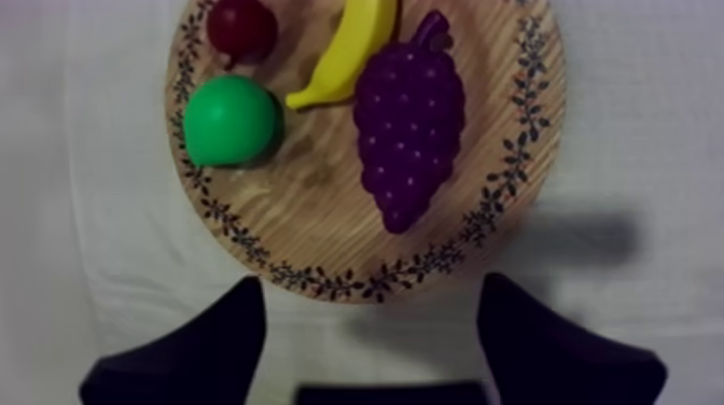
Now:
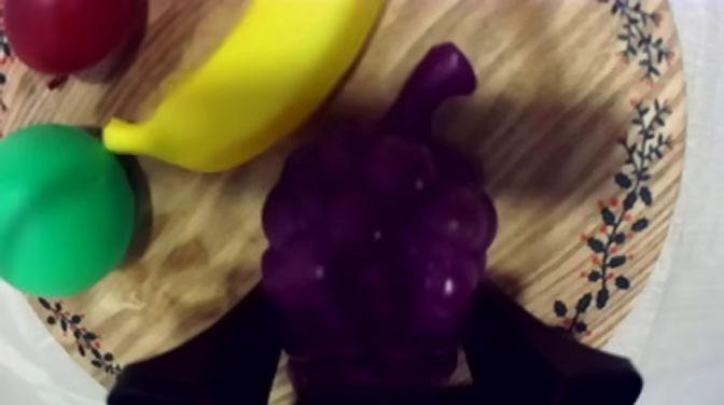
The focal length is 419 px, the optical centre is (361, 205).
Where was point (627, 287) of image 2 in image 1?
[548, 124]
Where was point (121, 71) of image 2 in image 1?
[265, 56]
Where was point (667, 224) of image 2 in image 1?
[562, 83]
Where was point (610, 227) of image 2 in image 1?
[524, 89]
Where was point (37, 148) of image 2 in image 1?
[227, 79]
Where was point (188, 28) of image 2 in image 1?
[299, 31]
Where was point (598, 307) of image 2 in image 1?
[533, 141]
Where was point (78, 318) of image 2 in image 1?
[227, 206]
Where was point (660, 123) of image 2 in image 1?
[537, 26]
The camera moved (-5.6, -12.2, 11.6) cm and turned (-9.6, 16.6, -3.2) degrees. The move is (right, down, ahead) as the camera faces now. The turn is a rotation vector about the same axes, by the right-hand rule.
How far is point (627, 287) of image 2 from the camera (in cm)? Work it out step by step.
Match in image 1: (548, 124)
Lens distortion: too large to triangulate
Estimated depth ≈ 14.0 cm
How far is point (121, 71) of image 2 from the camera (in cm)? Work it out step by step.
Match in image 1: (265, 56)
Lens distortion: too large to triangulate
Estimated depth ≈ 14.1 cm
